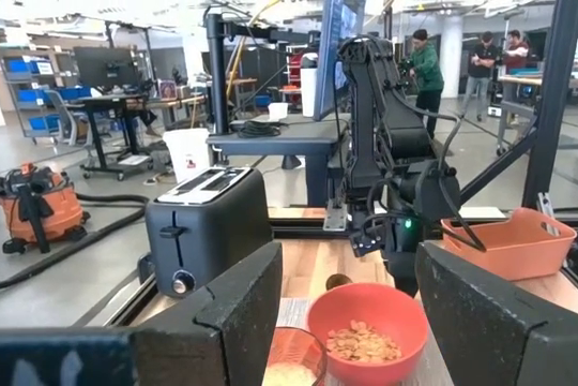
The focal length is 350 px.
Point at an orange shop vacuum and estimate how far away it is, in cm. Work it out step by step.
Position in the image: (35, 194)
Edges: (21, 167), (49, 240)
Apparent size = sqrt((49 - 21)**2 + (240 - 167)**2) = 78 px
Real size ~ 54.3 cm
Depth = focal length * real size / apparent size = 350 * 54.3 / 78 = 243.7 cm
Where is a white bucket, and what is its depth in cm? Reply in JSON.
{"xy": [185, 140], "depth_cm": 321.8}
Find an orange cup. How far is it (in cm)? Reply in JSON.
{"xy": [298, 349], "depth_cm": 35.8}
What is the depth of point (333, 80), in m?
1.06
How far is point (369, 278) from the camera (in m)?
0.63
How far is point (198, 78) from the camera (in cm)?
474.4
